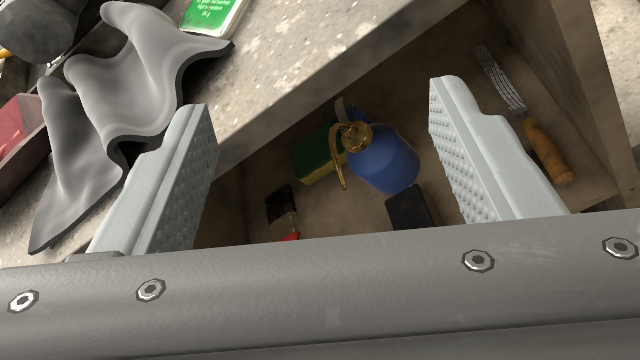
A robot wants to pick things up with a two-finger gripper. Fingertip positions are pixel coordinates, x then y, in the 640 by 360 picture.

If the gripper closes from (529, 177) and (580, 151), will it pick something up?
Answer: No

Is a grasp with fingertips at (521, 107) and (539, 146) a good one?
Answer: No

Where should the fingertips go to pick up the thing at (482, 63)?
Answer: [[501, 114], [532, 96]]

